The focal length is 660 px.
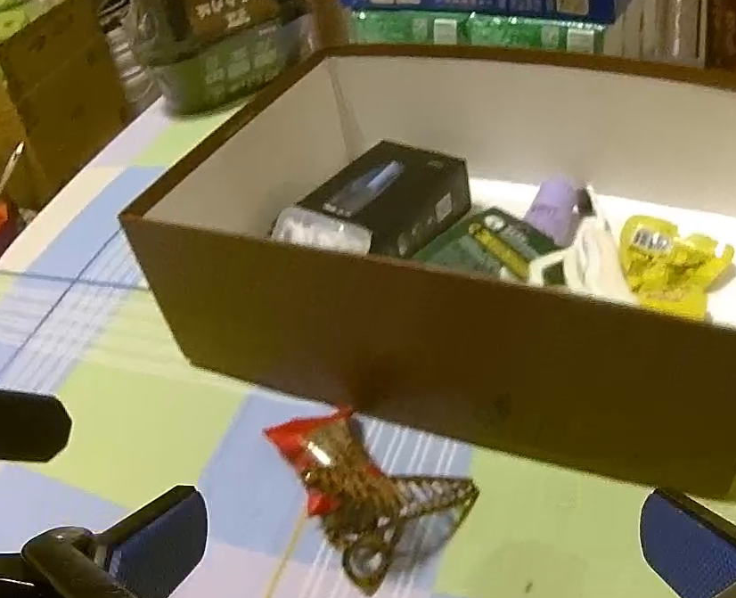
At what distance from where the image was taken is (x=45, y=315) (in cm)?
50.5

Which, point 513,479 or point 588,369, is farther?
point 513,479

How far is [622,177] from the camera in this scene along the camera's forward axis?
0.462 meters

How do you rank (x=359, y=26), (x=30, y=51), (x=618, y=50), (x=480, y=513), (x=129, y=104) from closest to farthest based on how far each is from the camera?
(x=480, y=513), (x=618, y=50), (x=359, y=26), (x=30, y=51), (x=129, y=104)

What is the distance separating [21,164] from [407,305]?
1190mm

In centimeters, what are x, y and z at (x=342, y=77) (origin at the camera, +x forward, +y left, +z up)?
(51.8, 2.3, 17.9)

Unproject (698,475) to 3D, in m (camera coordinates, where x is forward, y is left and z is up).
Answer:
(0.279, -0.155, -0.083)

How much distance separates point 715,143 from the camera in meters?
0.405

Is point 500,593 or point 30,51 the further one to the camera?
point 30,51

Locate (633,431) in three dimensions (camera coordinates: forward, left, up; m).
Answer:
(0.279, -0.119, -0.059)

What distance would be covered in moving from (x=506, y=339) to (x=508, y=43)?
38.1cm

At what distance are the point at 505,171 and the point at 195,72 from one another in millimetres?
377

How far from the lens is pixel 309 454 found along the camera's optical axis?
0.328 m

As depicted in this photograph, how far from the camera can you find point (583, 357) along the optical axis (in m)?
0.263

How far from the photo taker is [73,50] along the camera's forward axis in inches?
51.01

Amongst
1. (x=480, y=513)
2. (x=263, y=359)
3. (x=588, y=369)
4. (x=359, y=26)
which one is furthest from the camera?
(x=359, y=26)

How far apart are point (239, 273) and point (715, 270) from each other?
0.291 m

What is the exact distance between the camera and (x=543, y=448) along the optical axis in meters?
0.319

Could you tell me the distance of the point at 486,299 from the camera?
0.267m

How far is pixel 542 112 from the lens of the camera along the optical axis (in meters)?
0.460

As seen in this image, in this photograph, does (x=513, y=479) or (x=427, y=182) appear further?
(x=427, y=182)

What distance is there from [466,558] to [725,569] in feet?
0.728

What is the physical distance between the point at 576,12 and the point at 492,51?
5.23 inches
